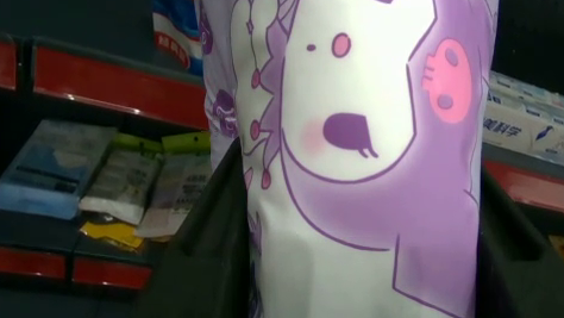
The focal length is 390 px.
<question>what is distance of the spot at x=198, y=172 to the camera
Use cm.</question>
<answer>approx. 75.1 centimetres</answer>
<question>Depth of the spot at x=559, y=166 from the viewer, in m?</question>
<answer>approx. 0.499 metres</answer>
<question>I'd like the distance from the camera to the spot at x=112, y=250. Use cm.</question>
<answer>approx. 70.5 centimetres</answer>
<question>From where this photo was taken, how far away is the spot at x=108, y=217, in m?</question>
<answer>approx. 0.720 metres</answer>
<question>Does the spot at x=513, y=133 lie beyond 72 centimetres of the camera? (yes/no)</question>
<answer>no</answer>
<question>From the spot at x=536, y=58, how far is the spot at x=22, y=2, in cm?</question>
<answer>approx. 85.6 centimetres</answer>
